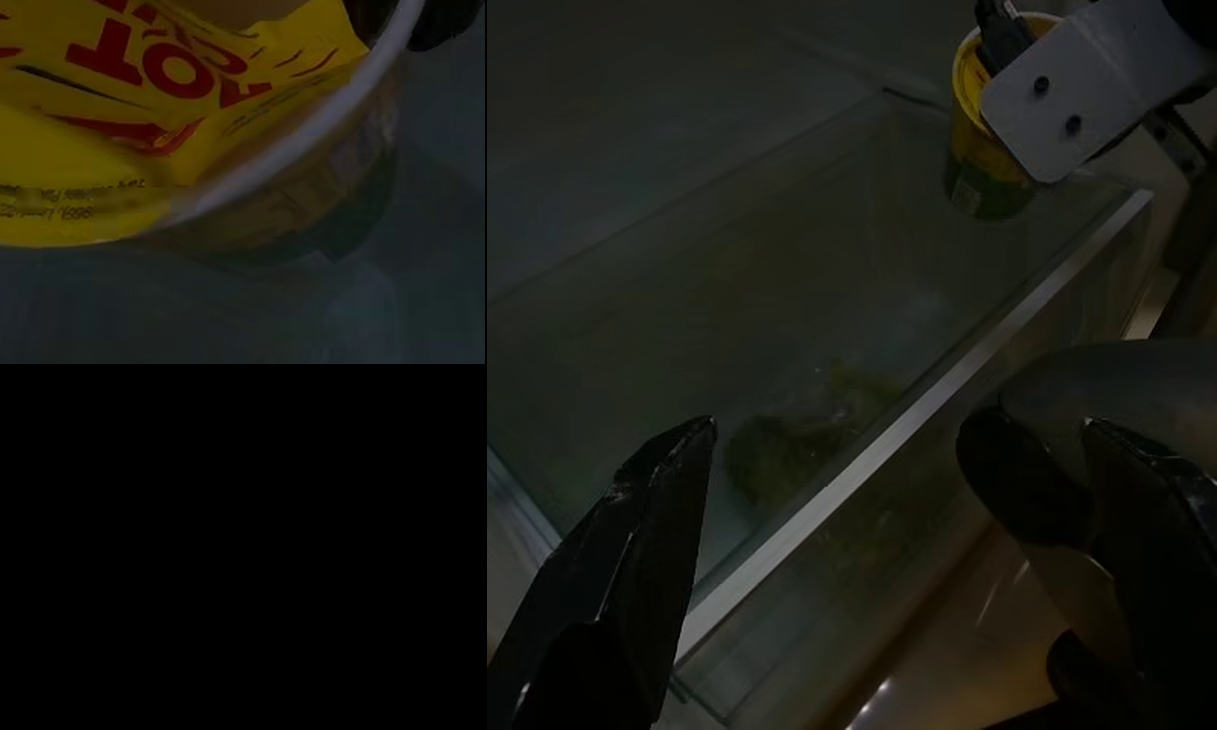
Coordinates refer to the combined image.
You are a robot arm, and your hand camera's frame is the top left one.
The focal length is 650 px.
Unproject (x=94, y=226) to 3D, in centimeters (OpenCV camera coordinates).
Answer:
(-1.5, 0.4, 7.1)

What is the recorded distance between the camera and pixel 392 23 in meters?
0.071

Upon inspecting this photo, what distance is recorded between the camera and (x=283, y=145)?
7.1cm

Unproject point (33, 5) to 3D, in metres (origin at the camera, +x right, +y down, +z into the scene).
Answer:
(-0.034, -0.029, 0.111)

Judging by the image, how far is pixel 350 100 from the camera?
0.228 feet

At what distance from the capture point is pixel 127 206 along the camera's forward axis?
7.3 centimetres

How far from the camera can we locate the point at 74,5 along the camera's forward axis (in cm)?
11.7

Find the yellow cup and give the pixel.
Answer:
(79, 77)

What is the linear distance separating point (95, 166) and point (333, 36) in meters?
0.062

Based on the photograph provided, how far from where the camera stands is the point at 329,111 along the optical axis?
0.071 meters

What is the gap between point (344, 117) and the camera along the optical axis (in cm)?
7.0

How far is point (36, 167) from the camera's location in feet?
0.268

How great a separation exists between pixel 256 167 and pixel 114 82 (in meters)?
0.057
